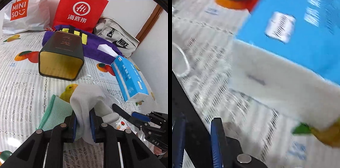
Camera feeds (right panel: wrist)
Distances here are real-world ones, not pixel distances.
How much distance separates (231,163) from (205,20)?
0.16 metres

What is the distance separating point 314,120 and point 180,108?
0.10m

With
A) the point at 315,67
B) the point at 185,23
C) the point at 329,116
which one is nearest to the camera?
the point at 315,67

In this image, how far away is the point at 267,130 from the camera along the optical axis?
0.14 m

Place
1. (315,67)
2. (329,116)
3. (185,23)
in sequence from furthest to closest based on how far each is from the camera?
1. (185,23)
2. (329,116)
3. (315,67)

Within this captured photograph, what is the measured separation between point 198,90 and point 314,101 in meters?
0.09

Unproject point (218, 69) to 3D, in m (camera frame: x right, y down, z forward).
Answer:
(-0.033, -0.012, 0.160)

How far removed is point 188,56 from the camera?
0.16 meters

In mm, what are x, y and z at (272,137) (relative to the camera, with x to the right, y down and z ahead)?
(14, 40, 136)

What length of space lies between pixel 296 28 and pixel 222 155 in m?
0.09

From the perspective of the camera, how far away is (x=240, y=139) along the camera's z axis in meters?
0.13

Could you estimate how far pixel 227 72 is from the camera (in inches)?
6.32

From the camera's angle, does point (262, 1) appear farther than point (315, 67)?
Yes

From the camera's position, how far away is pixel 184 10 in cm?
19.7

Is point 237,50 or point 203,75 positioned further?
point 203,75

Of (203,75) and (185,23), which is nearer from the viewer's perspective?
(203,75)

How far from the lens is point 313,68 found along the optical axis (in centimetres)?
10.6

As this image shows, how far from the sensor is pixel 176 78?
0.470 feet

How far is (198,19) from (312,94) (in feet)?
0.48

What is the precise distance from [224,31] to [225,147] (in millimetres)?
135

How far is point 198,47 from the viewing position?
6.66 inches

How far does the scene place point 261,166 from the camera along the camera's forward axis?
0.252ft

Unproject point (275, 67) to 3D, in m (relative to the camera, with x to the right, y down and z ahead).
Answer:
(0.012, -0.010, 0.112)
